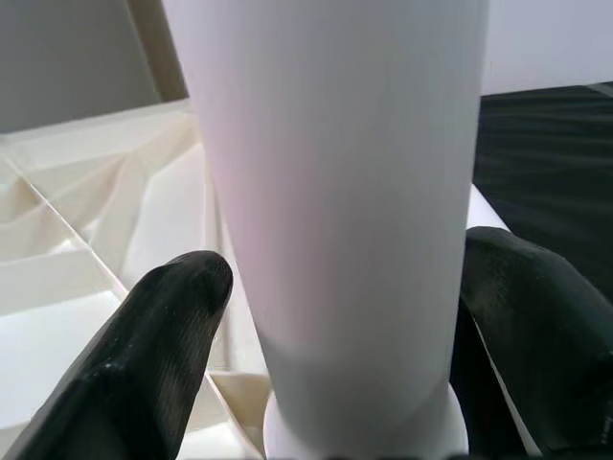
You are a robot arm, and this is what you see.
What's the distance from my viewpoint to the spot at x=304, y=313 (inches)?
2.4 inches.

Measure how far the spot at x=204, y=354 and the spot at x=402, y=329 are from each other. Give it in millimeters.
40 millimeters.

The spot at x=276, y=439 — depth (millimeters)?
87 millimeters.

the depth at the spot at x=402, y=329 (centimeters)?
6.2 centimeters.

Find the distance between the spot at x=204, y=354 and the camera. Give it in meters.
0.077 meters.

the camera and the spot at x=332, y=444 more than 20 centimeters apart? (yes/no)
No.

